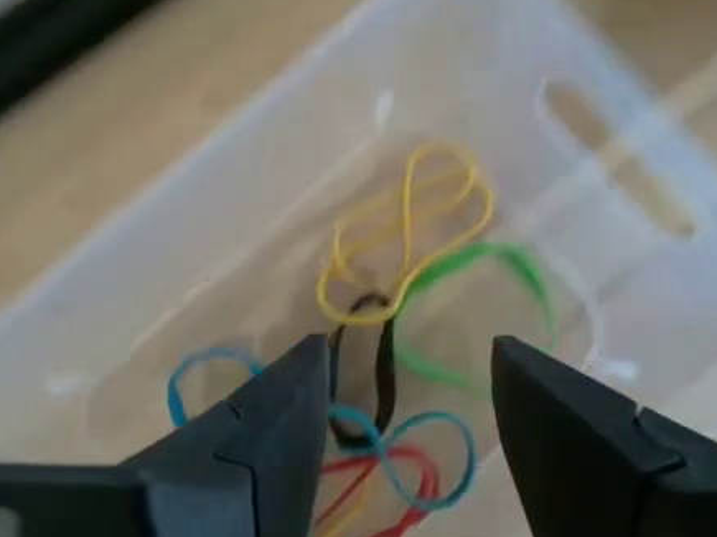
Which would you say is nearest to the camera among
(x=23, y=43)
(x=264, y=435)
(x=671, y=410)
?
(x=264, y=435)

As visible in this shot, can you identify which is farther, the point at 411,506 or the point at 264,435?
the point at 411,506

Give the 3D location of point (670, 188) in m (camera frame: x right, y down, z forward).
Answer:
(0.123, -0.032, 0.212)

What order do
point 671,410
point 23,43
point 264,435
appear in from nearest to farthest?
point 264,435 < point 23,43 < point 671,410

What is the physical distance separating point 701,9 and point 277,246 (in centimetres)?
19.7

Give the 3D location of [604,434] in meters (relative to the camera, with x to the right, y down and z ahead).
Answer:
(0.030, 0.021, 0.067)

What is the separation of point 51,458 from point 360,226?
0.14 metres

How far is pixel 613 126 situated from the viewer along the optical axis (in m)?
0.21

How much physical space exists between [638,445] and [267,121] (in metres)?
0.17

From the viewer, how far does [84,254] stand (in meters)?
0.19

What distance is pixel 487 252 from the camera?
204mm

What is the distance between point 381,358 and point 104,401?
102 mm

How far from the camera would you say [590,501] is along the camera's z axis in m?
0.07

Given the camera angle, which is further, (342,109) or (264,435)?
(342,109)

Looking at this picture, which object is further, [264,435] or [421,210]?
[421,210]

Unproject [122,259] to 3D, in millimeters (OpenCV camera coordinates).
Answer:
(-87, -3, 194)

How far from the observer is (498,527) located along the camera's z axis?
0.650 ft

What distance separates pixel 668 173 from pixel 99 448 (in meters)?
0.24

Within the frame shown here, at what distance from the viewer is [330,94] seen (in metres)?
0.20

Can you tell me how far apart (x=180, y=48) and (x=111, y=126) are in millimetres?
39

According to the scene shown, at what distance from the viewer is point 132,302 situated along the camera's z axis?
19.3 cm

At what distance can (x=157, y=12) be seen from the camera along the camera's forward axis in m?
0.20

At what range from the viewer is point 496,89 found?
209mm
